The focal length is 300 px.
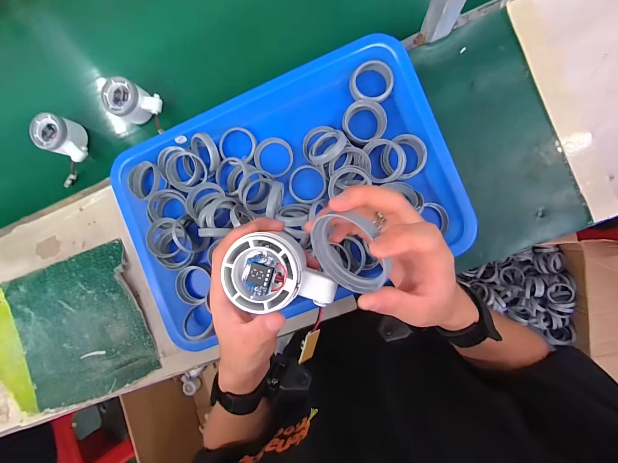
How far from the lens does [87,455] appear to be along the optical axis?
1283 millimetres

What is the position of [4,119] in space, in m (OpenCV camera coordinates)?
(-0.883, -0.326, 0.855)

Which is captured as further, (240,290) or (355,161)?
(355,161)

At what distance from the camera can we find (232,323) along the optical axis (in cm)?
23.2

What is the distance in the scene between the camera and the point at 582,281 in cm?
78.5

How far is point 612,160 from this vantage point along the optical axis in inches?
15.82

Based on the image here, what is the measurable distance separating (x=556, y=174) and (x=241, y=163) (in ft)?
1.46

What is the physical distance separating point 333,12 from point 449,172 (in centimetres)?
66.4

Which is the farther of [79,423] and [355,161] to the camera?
[79,423]

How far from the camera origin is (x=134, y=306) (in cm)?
48.6

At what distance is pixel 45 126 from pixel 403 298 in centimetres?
60.7

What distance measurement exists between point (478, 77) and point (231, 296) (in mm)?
458

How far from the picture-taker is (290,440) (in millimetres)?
290

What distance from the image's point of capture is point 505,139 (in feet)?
1.38

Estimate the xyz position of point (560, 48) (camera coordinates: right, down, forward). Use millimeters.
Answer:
(362, -264, 425)

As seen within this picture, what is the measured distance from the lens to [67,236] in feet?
1.68

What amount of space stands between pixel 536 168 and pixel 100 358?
0.75 metres

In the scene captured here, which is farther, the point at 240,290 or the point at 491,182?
the point at 491,182

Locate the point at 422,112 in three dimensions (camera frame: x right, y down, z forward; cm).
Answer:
(15.7, -16.4, 40.7)

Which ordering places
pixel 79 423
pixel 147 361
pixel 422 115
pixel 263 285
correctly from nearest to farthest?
pixel 263 285 < pixel 422 115 < pixel 147 361 < pixel 79 423

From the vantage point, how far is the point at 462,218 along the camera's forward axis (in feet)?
1.31

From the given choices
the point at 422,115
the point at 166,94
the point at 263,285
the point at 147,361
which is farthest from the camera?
the point at 166,94

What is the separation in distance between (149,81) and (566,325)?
1336 mm
